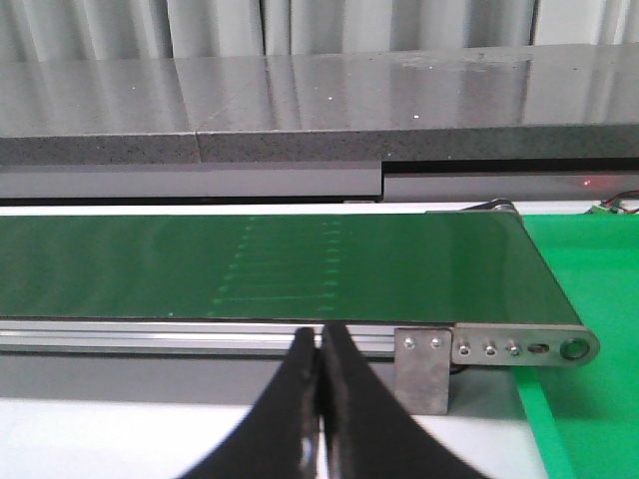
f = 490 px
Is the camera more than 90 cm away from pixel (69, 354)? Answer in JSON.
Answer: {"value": false}
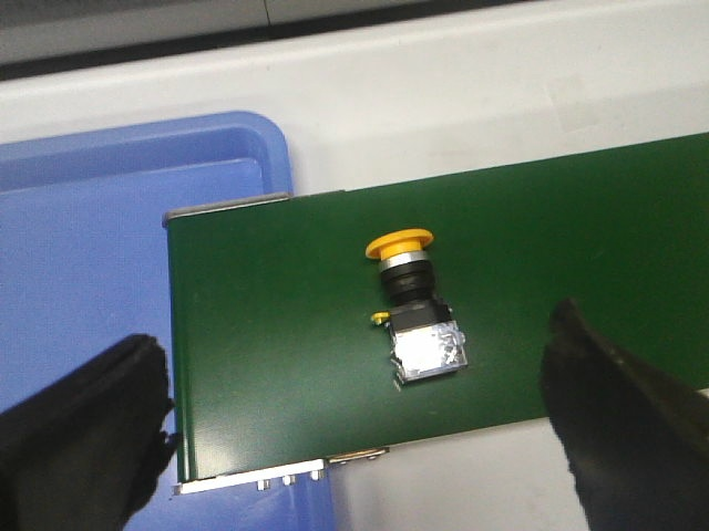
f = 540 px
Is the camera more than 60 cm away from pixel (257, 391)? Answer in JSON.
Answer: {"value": false}
